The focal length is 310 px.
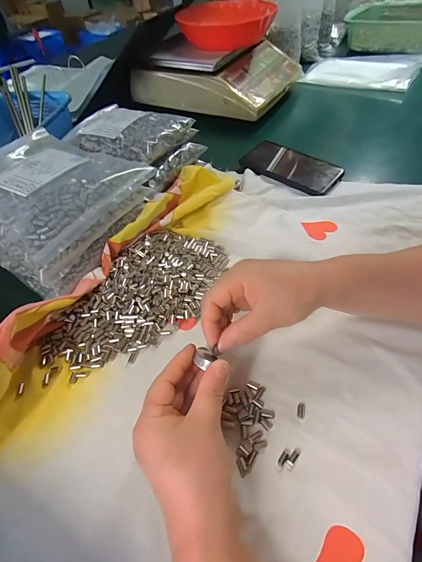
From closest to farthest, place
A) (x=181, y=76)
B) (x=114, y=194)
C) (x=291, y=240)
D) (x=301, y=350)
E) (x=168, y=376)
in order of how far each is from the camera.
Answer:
(x=168, y=376) → (x=301, y=350) → (x=114, y=194) → (x=291, y=240) → (x=181, y=76)

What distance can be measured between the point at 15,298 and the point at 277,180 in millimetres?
457

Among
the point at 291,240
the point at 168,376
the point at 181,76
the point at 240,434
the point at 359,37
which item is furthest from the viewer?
the point at 359,37

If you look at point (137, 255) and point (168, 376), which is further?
point (137, 255)

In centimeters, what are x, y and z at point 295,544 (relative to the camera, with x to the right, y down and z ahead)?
(6.0, 18.8, 21.7)

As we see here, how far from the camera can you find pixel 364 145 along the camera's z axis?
1.802ft

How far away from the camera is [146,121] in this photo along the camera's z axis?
1.507 feet

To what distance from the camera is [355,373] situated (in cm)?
29.1

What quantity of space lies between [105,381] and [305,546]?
21.4cm

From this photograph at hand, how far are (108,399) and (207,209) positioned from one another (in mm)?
294

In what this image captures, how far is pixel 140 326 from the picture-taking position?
13.52 inches

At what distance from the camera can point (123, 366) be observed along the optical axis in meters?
0.317

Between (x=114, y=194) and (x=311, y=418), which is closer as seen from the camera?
(x=311, y=418)

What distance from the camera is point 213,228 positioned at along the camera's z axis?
17.21 inches

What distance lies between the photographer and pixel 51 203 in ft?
1.080

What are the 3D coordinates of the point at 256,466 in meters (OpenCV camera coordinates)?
(0.037, 0.152, 0.250)

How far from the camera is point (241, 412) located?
10.86 inches

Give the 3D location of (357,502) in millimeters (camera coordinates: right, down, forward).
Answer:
(109, 165, 227)

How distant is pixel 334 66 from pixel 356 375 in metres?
0.828

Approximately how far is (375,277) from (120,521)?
0.917 ft

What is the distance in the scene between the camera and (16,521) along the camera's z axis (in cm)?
23.5

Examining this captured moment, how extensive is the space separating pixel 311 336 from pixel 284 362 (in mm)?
43

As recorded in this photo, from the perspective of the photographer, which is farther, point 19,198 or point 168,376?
point 19,198
